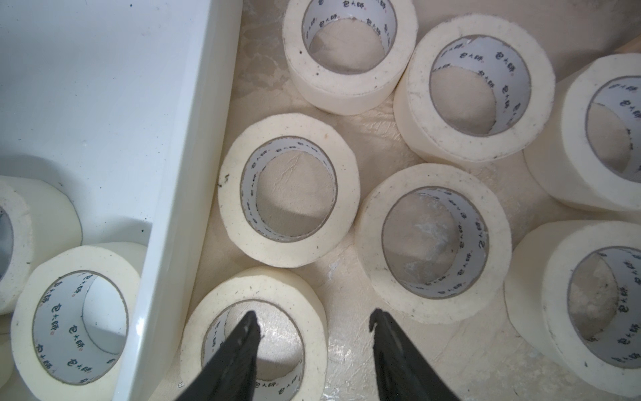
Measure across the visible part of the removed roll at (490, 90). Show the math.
Real size ≈ 12.0 cm
Edge pixels: (399, 83), (553, 96)
Size in pixels = √((553 − 399)² + (96 − 83)²) = 155 px
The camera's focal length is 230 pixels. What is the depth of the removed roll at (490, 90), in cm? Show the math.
Distance from the camera = focal length × real size ÷ size in pixels = 230 × 12.0 ÷ 155 = 17.8 cm
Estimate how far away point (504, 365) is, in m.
0.198
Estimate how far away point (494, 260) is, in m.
0.172
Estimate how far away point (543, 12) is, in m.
0.223
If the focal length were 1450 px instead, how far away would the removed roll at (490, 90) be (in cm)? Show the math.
Distance from the camera = focal length × real size ÷ size in pixels = 1450 × 12.0 ÷ 155 = 112.3 cm
